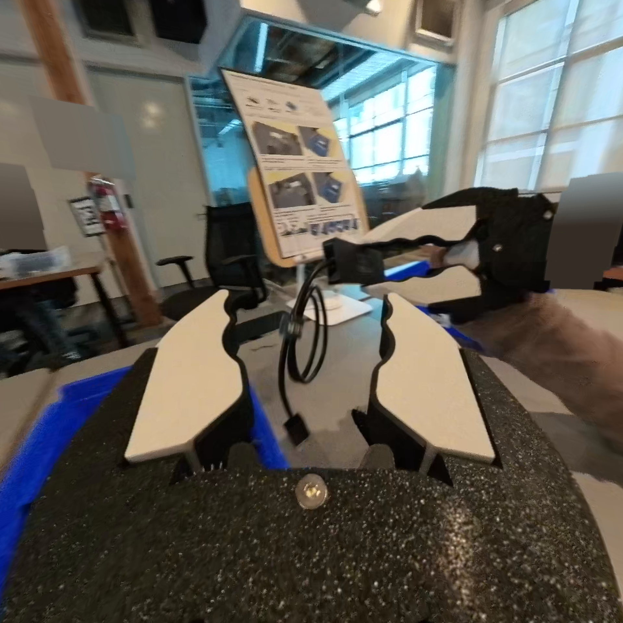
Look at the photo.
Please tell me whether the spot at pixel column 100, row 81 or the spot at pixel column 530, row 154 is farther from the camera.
The spot at pixel column 530, row 154 is the farther one.
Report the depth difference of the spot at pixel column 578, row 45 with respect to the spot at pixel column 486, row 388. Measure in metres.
Just about 2.74 metres.
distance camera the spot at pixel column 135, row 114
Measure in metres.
It's roughly 2.96 metres from the lens.
